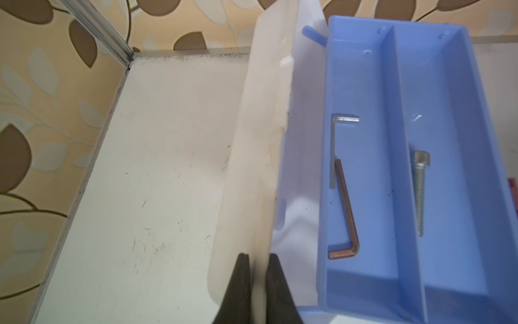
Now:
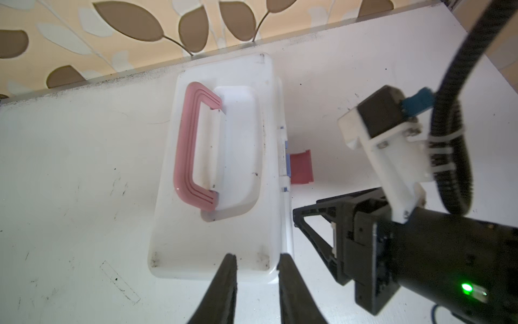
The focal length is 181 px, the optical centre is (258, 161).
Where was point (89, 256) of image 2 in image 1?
[196, 225]
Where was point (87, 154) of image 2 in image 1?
[204, 123]
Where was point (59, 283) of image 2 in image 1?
[168, 240]
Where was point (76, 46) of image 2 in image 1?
[216, 14]
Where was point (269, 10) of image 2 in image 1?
[437, 7]
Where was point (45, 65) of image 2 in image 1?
[182, 28]
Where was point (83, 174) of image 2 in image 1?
[198, 143]
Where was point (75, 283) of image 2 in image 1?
[181, 246]
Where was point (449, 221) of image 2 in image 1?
moved
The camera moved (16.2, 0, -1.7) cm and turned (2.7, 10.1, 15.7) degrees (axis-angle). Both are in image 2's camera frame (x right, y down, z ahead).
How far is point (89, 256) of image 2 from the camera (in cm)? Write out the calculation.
Match in image 1: (196, 225)
Lens distortion: small, but non-square pixels can throw off triangulation
Depth ≈ 30.9 cm
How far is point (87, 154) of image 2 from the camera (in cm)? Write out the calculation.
Match in image 1: (204, 123)
Lens distortion: small
With the camera's turn undone = (204, 123) rotated by (-2.7, -10.1, -15.7) degrees = (160, 151)
Parallax in x = 160 − 87 = 73 px
Pixels from centre = 160 − 258 = -98 px
Depth = (focal length × move right − pixels from centre × move ahead) / parallax = (181 × 16.2 − (-98) × (-1.7)) / 73 = (2932.2 − 166.6) / 73 = 2765.6 / 73 = 37.9 cm
